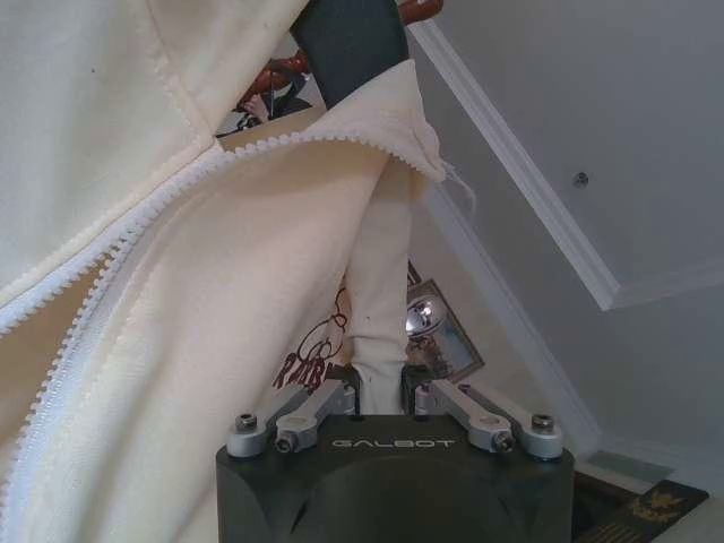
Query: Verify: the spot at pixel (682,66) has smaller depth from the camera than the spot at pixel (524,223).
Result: yes
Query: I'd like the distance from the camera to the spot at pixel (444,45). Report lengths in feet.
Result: about 9.8 feet
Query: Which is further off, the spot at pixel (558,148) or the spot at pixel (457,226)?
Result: the spot at pixel (457,226)
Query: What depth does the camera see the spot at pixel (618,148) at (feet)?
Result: about 7.1 feet
